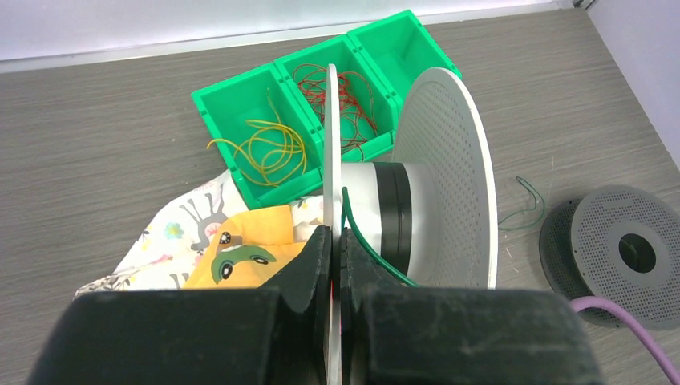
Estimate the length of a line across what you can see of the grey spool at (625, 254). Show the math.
Actual size ≈ 17.6 cm
Opposite edges: (625, 186), (625, 308)
Size in the image = 308 - 186 = 122 px
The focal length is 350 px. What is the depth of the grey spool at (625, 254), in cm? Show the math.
Depth = focal length · actual size / size in the image = 350 · 17.6 / 122 = 50.5 cm
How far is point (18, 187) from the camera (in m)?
0.462
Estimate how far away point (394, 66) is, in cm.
60.2
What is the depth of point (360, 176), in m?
0.199
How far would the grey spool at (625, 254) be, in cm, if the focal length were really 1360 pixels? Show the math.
Depth = focal length · actual size / size in the image = 1360 · 17.6 / 122 = 196.2 cm
